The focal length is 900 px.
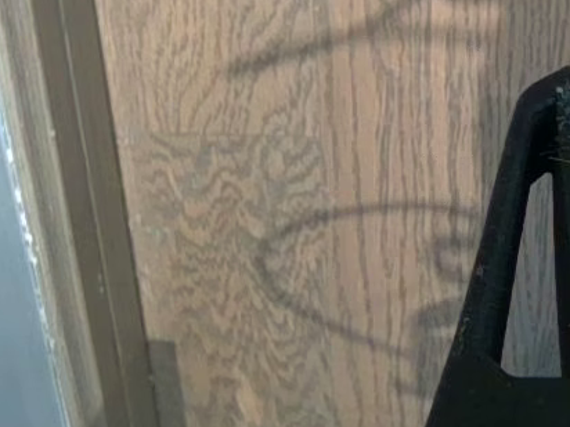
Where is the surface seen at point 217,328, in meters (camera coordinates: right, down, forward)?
(-0.038, 0.071, 0.594)

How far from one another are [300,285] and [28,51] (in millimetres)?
207

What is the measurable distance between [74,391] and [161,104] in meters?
0.165

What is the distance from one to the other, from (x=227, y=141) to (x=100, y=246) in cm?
8.9

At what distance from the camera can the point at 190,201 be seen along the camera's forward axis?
554mm

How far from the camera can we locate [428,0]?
465mm

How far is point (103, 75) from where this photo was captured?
1.711ft

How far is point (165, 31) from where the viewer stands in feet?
1.659

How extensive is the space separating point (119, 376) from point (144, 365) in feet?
0.105

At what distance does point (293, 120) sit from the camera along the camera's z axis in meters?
0.515

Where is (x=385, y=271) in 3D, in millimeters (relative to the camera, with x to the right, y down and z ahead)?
(61, 35, 549)

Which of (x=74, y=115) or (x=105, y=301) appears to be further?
(x=105, y=301)

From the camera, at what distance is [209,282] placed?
58.0cm

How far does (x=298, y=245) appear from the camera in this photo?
55.4 centimetres

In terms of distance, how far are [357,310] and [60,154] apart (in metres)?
0.194

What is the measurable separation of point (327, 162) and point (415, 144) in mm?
52

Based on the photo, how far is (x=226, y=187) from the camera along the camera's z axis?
1.788 ft

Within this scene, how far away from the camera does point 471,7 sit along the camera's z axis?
0.461 metres

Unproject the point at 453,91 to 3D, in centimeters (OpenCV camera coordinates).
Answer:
(9.1, -6.6, 48.6)
